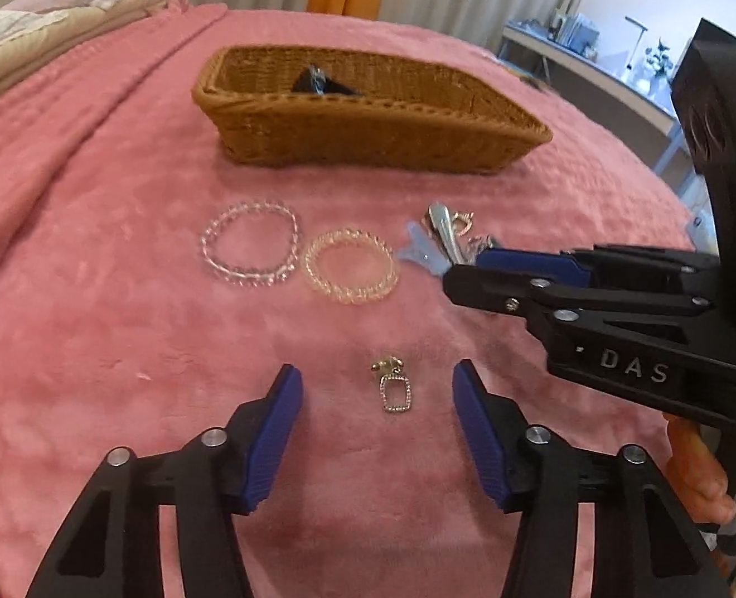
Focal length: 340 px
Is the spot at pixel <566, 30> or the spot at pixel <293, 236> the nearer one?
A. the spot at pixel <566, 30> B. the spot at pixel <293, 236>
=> B. the spot at pixel <293, 236>
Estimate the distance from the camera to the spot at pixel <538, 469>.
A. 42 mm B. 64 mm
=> B. 64 mm
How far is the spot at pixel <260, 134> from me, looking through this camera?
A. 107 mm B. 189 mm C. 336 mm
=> B. 189 mm
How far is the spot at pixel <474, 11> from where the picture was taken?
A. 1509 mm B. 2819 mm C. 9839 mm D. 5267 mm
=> A. 1509 mm
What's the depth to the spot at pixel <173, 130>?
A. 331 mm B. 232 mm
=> B. 232 mm
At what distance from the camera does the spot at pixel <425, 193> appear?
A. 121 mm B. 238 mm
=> B. 238 mm
